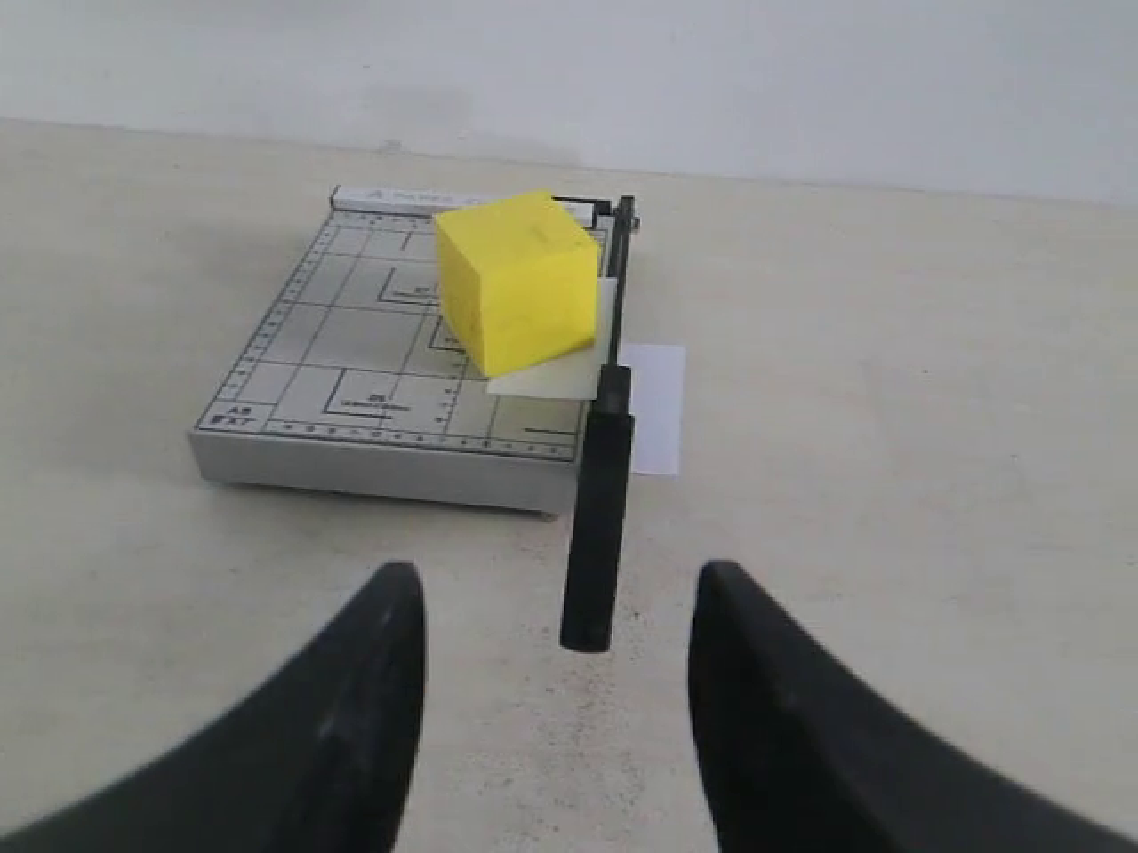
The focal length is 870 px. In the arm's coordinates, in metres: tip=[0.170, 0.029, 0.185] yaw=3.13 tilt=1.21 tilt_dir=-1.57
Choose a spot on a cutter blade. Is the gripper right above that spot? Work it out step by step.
Cutter blade: at (600, 507)
Going straight down, the gripper lands: below the picture
Error right in the picture: about 0.013 m
Error up in the picture: about 0.146 m
Picture right, in the arm's axes = (cos(yaw), sin(yaw)) = (cos(3.13), sin(3.13)) = (-1.000, 0.012)
Picture up, in the arm's axes = (-sin(yaw), cos(yaw)) = (-0.012, -1.000)
Move = error right * picture right + error up * picture up = 0.013 * (-1.000, 0.012) + 0.146 * (-0.012, -1.000) = (-0.015, -0.146) m
New position = tip + move = (0.170, 0.029) + (-0.015, -0.146) = (0.155, -0.117) m
Distance to move = sqrt((-0.015)^2 + (-0.146)^2) = 0.147 m
Lined up (within 0.02 m)? 0.147 >= 0.02, so no
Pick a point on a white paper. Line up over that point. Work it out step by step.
White paper: at (658, 411)
Going straight down, the gripper lands: below the picture
Error right in the picture: about 0.051 m
Error up in the picture: about 0.273 m
Picture right, in the arm's axes = (cos(yaw), sin(yaw)) = (cos(3.13), sin(3.13)) = (-1.000, 0.012)
Picture up, in the arm's axes = (-sin(yaw), cos(yaw)) = (-0.012, -1.000)
Move = error right * picture right + error up * picture up = 0.051 * (-1.000, 0.012) + 0.273 * (-0.012, -1.000) = (-0.054, -0.272) m
New position = tip + move = (0.170, 0.029) + (-0.054, -0.272) = (0.116, -0.243) m
Distance to move = sqrt((-0.054)^2 + (-0.272)^2) = 0.277 m
Already lined up (within 0.02 m)? 0.277 >= 0.02, so no
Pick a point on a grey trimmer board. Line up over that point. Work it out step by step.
Grey trimmer board: at (358, 365)
Going straight down, the gripper lands: below the picture
Error right in the picture: about -0.101 m
Error up in the picture: about 0.263 m
Picture right, in the arm's axes = (cos(yaw), sin(yaw)) = (cos(3.13), sin(3.13)) = (-1.000, 0.012)
Picture up, in the arm's axes = (-sin(yaw), cos(yaw)) = (-0.012, -1.000)
Move = error right * picture right + error up * picture up = -0.101 * (-1.000, 0.012) + 0.263 * (-0.012, -1.000) = (0.098, -0.264) m
New position = tip + move = (0.170, 0.029) + (0.098, -0.264) = (0.268, -0.235) m
Distance to move = sqrt(0.098^2 + (-0.264)^2) = 0.282 m
Already lined up (within 0.02 m)? 0.282 >= 0.02, so no
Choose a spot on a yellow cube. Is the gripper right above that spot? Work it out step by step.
Yellow cube: at (518, 278)
Going straight down, the gripper lands: below the picture
Error right in the picture: about -0.021 m
Error up in the picture: about 0.261 m
Picture right, in the arm's axes = (cos(yaw), sin(yaw)) = (cos(3.13), sin(3.13)) = (-1.000, 0.012)
Picture up, in the arm's axes = (-sin(yaw), cos(yaw)) = (-0.012, -1.000)
Move = error right * picture right + error up * picture up = -0.021 * (-1.000, 0.012) + 0.261 * (-0.012, -1.000) = (0.018, -0.261) m
New position = tip + move = (0.170, 0.029) + (0.018, -0.261) = (0.188, -0.232) m
Distance to move = sqrt(0.018^2 + (-0.261)^2) = 0.262 m
Lined up (within 0.02 m)? 0.262 >= 0.02, so no
